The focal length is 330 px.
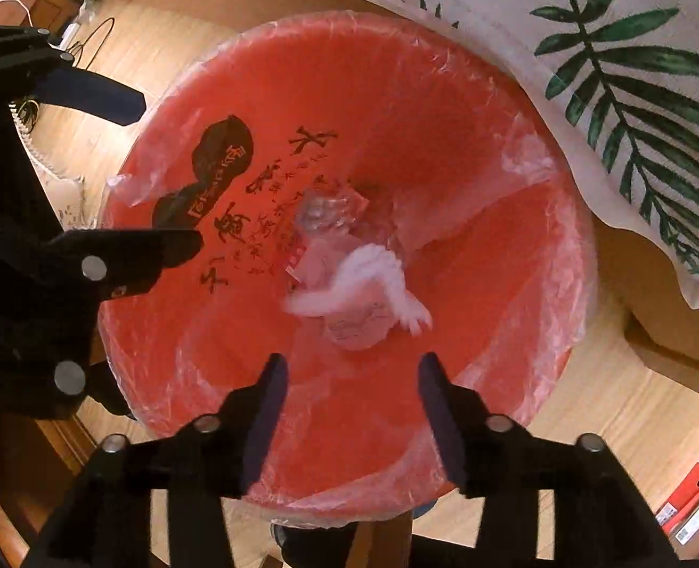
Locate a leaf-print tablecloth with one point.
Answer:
[647, 87]

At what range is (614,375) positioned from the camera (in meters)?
0.38

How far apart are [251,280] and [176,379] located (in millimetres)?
163

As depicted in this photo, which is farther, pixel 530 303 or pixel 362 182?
pixel 362 182

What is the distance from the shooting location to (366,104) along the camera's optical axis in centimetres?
20.5

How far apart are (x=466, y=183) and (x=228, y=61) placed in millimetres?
176

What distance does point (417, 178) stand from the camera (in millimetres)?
290

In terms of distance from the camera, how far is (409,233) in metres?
0.35

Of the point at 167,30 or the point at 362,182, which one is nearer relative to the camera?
the point at 362,182

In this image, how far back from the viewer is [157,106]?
0.16 meters

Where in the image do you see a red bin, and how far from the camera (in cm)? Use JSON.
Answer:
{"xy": [466, 140], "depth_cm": 17.5}

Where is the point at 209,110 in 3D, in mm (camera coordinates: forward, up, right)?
(185, 117, -95)

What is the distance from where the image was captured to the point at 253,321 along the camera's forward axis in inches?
12.77

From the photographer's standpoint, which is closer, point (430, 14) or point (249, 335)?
point (430, 14)

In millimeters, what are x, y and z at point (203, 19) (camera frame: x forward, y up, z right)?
(449, 531, -293)

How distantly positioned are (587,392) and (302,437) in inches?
17.46

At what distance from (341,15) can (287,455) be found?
0.28 m

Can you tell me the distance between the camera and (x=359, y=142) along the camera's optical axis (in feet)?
0.88

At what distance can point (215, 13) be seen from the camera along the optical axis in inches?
15.74
